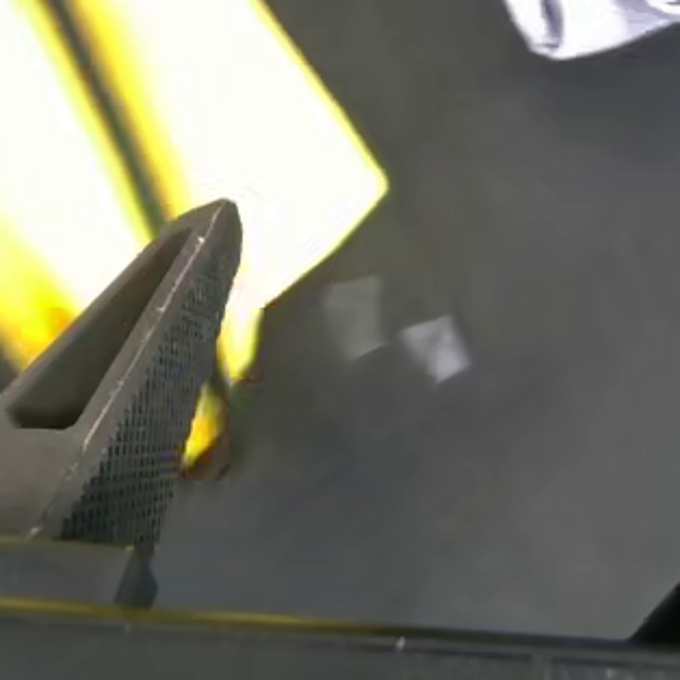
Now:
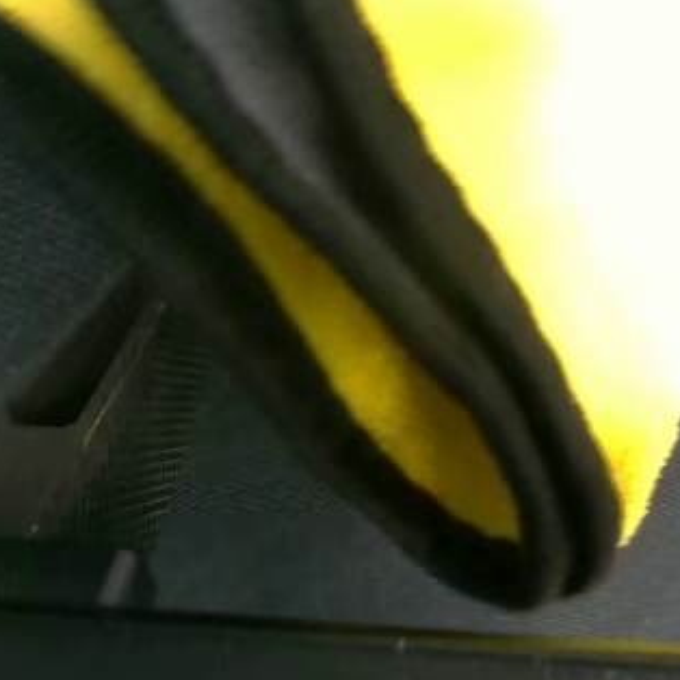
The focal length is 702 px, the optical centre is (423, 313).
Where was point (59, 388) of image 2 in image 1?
on the gripper
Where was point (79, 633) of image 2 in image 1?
on the gripper
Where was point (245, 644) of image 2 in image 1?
on the gripper
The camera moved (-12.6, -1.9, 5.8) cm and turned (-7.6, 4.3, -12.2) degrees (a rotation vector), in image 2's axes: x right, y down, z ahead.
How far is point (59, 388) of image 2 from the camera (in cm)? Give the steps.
Match in image 1: it moves with the camera, so can't triangulate
Depth ≈ 8.6 cm
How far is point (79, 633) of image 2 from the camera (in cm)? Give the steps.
Match in image 1: it moves with the camera, so can't triangulate
Depth ≈ 5.3 cm
